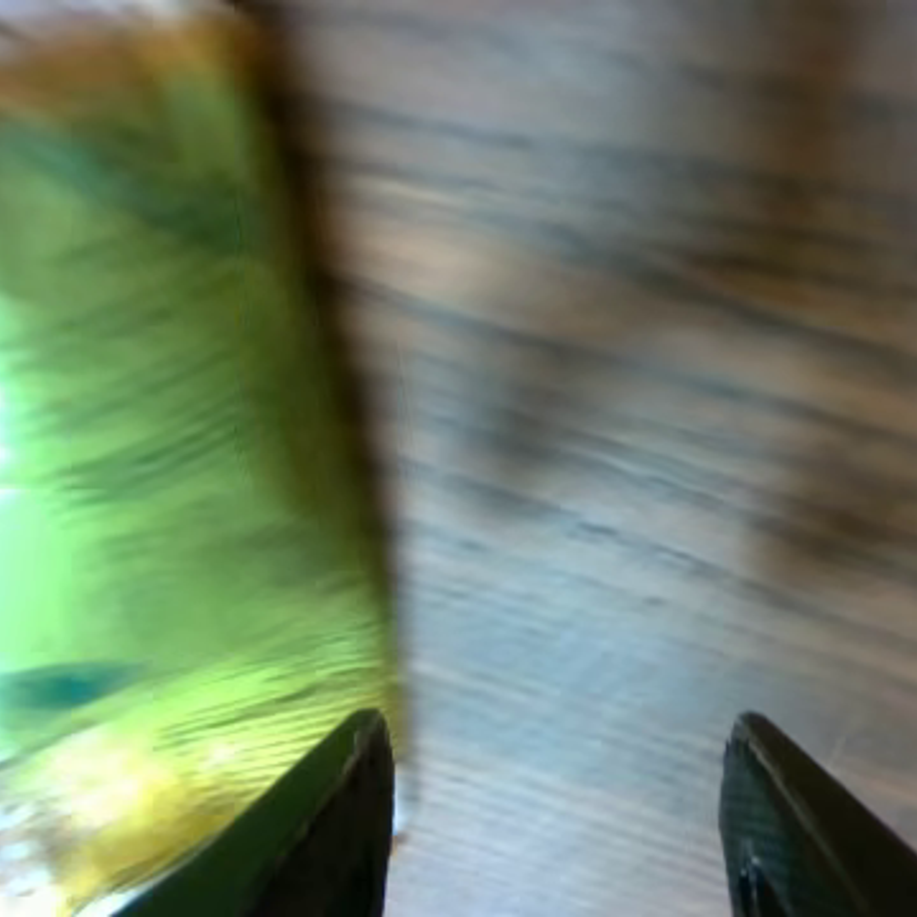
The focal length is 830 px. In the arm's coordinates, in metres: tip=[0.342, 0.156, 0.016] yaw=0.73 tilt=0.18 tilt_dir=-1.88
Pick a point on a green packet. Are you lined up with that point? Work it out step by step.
Green packet: pixel (70, 602)
Where the gripper would land: (580, 616)
Gap right in the picture ≈ -0.061 m
Gap up in the picture ≈ 0.011 m
Picture right, in the arm's axes = (cos(yaw), sin(yaw)) = (cos(0.73), sin(0.73)) = (0.745, 0.667)
Picture up, in the arm's axes = (-sin(yaw), cos(yaw)) = (-0.667, 0.745)
Move = gap right × picture right + gap up × picture up = -0.061 × (0.745, 0.667) + 0.011 × (-0.667, 0.745) = (-0.053, -0.032) m
Target = tip + move = (0.342, 0.156) + (-0.053, -0.032) = (0.289, 0.124) m
Length of the move = √((-0.053)² + (-0.032)²) = 0.062 m
Lined up (within 0.02 m)? 0.062 ≥ 0.02, so no
